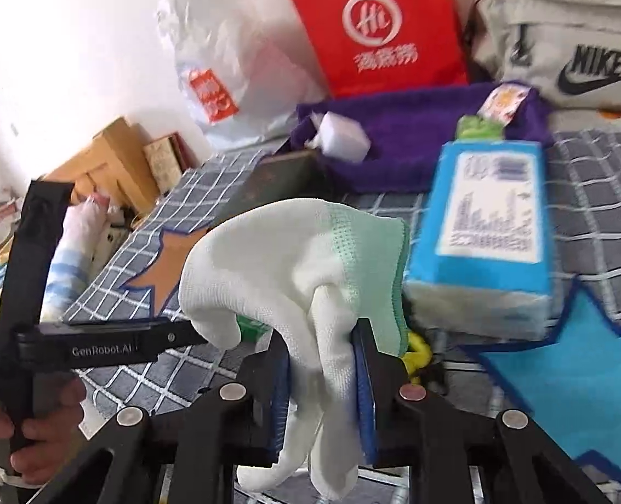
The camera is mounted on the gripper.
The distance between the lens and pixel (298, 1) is forty-one centimetres.
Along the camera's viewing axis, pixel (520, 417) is six centimetres out.
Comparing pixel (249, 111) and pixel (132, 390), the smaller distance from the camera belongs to pixel (132, 390).
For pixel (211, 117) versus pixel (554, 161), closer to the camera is pixel (554, 161).
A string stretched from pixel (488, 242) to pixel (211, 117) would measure fifty-two centimetres.
